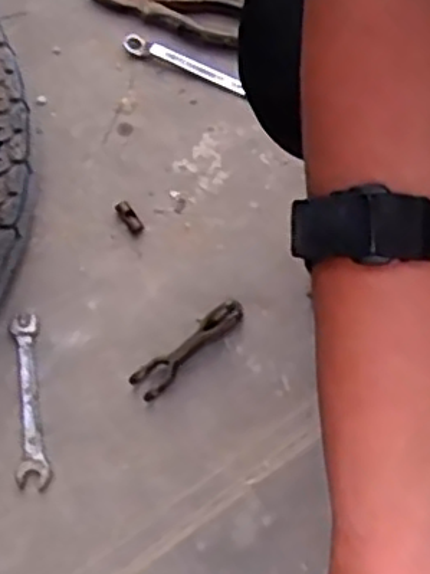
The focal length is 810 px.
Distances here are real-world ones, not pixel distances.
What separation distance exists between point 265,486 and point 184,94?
30.1 centimetres

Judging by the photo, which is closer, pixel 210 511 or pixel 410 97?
pixel 410 97

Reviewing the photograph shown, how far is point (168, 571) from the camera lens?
21.33 inches

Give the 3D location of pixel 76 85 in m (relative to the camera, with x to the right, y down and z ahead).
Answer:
(-0.111, -0.162, 0.639)

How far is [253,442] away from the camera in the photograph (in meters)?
0.558

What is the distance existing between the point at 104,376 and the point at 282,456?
0.132 meters

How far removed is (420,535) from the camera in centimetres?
27.3

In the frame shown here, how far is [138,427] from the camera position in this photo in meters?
0.563

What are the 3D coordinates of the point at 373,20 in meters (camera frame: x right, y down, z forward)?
(0.054, -0.091, 0.267)

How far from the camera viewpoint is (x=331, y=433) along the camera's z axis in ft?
0.953

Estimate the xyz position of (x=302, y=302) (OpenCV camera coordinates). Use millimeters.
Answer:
(61, 10, 568)

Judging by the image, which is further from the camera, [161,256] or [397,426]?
[161,256]

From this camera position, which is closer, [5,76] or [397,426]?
[397,426]

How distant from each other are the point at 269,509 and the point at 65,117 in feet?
1.077

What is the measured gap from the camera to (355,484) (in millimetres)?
280

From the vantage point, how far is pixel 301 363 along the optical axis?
560 millimetres

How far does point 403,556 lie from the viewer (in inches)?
10.62

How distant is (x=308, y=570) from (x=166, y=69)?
38.1cm

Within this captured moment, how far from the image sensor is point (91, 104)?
0.636m

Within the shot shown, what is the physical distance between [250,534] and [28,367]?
18.4 cm

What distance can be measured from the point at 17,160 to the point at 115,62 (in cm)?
14.0
